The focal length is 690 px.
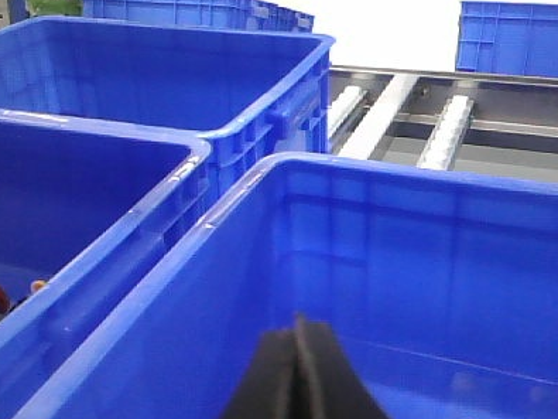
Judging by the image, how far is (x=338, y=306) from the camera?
21.33 inches

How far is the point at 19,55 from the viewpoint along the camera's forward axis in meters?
0.903

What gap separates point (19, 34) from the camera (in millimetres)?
902

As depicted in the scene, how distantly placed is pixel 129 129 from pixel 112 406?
270 mm

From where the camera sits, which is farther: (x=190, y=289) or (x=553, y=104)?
(x=553, y=104)

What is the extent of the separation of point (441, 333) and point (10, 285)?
1.262 feet

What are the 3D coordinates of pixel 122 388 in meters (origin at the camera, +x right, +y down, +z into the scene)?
(-0.076, 0.086, 0.340)

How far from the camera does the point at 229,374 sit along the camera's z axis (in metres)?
0.465

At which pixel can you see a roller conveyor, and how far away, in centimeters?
(513, 126), 97.2 centimeters

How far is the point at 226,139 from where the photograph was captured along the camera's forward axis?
550 mm

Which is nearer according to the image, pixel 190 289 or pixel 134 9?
pixel 190 289

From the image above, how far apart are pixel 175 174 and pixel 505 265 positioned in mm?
234

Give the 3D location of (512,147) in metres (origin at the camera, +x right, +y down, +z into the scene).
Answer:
(0.329, -0.087, 0.973)

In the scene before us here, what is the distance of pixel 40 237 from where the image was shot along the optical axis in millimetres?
629

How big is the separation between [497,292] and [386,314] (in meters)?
0.087

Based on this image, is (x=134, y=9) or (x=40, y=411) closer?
(x=40, y=411)

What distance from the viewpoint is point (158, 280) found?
0.378 m

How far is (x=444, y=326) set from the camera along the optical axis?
513 millimetres
